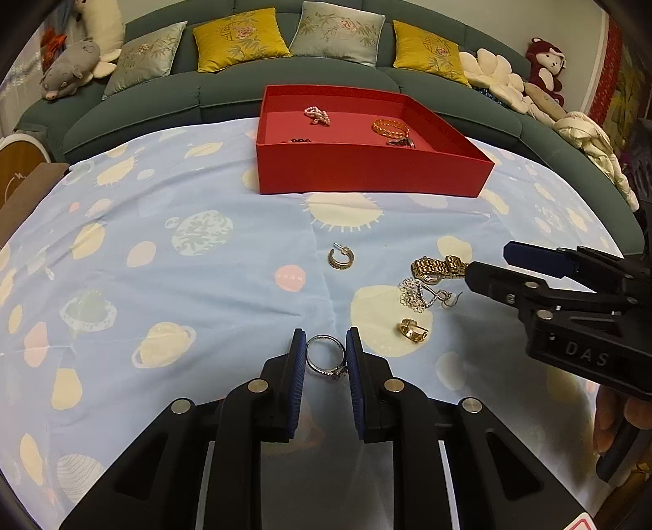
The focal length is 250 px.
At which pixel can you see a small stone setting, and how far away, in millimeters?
(327, 358), 132 millimeters

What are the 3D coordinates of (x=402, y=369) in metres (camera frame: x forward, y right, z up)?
(0.130, 0.042, -0.058)

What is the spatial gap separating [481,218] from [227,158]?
27.9 centimetres

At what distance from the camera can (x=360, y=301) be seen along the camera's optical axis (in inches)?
6.16

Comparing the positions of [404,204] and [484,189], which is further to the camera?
[484,189]

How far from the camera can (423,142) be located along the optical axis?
330 mm

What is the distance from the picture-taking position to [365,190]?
0.745 feet

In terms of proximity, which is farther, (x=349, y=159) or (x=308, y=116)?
(x=308, y=116)

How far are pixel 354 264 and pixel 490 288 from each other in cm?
9.1

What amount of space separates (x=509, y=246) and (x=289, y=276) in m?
0.163

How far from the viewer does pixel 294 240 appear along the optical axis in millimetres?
183

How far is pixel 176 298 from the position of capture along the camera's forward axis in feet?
0.477

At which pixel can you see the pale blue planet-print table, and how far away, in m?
[202, 278], 0.157 m

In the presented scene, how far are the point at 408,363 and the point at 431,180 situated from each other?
176 millimetres

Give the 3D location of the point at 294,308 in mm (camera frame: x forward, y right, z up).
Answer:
(150, -18, -26)

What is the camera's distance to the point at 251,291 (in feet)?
0.506

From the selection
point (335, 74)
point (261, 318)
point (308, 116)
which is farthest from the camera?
point (335, 74)

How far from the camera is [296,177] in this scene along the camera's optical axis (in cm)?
20.4

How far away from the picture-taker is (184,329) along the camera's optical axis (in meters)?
0.134
